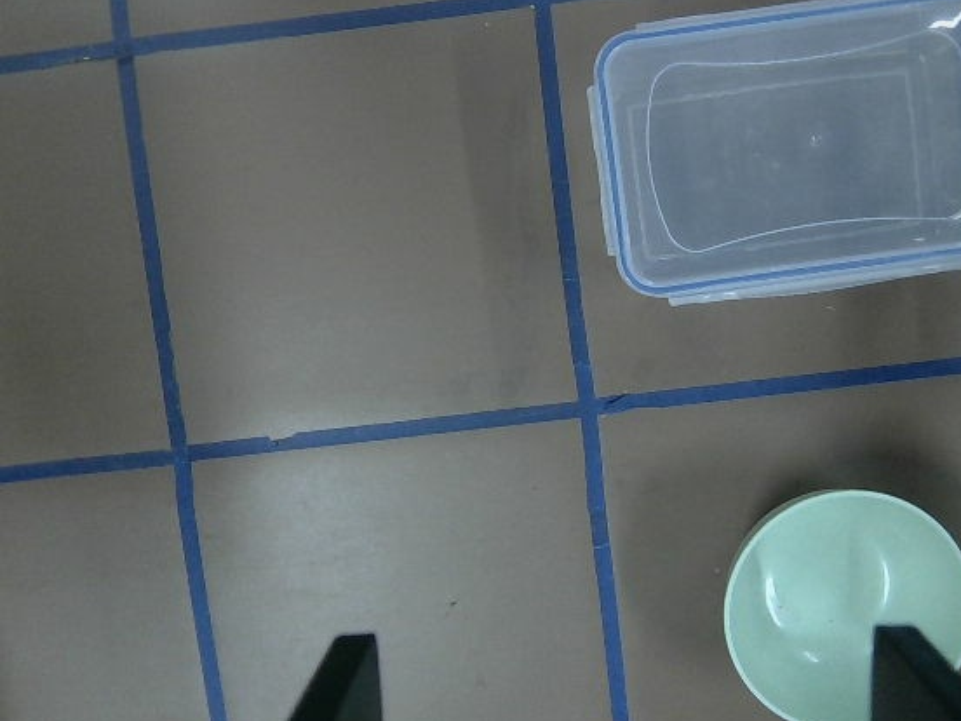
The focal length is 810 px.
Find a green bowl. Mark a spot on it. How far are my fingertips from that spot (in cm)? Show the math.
Where the fingertips would meet: at (620, 647), depth: about 16.0 cm
Green bowl: at (841, 563), depth: about 48.2 cm
Ahead = object depth - fingertip depth = 48.2 - 16.0 = 32.2 cm
Right of the fingertips: about 15.5 cm
Down from the fingertips: about 6.6 cm
Distance = sqrt(ahead^2 + right^2 + down^2) = sqrt(32.2^2 + 15.5^2 + 6.6^2) = 36.3 cm
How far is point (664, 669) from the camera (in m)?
0.495
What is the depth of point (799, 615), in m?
0.485
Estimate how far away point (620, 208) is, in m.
0.394
